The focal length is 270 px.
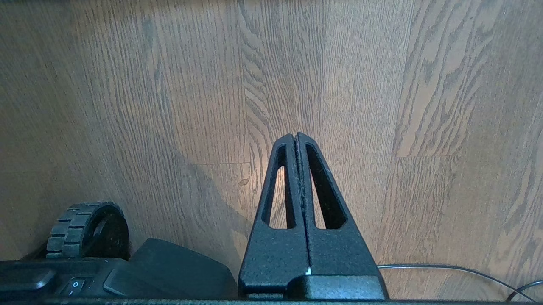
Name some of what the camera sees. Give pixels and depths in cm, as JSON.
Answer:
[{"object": "base wheel", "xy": [87, 230], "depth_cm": 42.6}]

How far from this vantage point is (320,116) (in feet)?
1.46

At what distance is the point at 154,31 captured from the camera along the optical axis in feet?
1.31

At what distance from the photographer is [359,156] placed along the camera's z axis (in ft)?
1.55

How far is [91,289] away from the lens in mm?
326

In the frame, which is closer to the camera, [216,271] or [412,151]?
[412,151]

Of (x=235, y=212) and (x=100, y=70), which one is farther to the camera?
(x=235, y=212)

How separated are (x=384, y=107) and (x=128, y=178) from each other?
1.523ft

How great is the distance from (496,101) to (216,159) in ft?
1.55

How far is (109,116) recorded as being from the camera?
17.84 inches

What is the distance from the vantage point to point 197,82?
0.43 meters

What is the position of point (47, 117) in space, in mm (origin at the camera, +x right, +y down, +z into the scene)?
(-376, -61, 454)

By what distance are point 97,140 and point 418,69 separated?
539 millimetres

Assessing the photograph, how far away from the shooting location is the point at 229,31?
0.40 m

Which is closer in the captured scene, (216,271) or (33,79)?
(33,79)

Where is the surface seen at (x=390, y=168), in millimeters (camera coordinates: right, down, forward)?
(209, 26, 482)

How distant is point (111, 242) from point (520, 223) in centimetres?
77.9

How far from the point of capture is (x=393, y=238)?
543 mm
